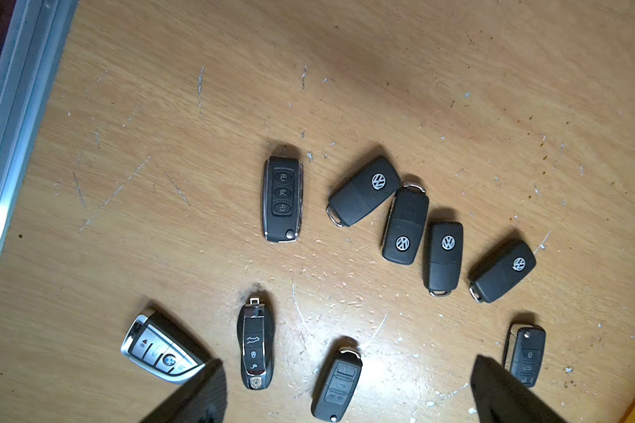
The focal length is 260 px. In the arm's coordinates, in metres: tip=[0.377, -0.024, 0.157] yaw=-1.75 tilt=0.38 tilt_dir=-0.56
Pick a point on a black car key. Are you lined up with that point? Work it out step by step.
Black car key: pixel (373, 183)
Where the gripper would land: (322, 261)
Error right in the picture ≈ 0.044 m
Error up in the picture ≈ 0.068 m
Picture right, in the arm's axes = (cos(yaw), sin(yaw)) = (cos(-1.75), sin(-1.75)) = (-0.178, -0.984)
Picture up, in the arm's axes = (-sin(yaw), cos(yaw)) = (0.984, -0.178)
Move = error right · picture right + error up · picture up = 0.044 · (-0.178, -0.984) + 0.068 · (0.984, -0.178) = (0.059, -0.055) m
Goal = tip + move = (0.377, -0.024) + (0.059, -0.055) = (0.436, -0.079) m
Distance to move = √(0.059² + (-0.055)²) = 0.081 m
Lined up (within 0.02 m)? 0.081 ≥ 0.02, so no
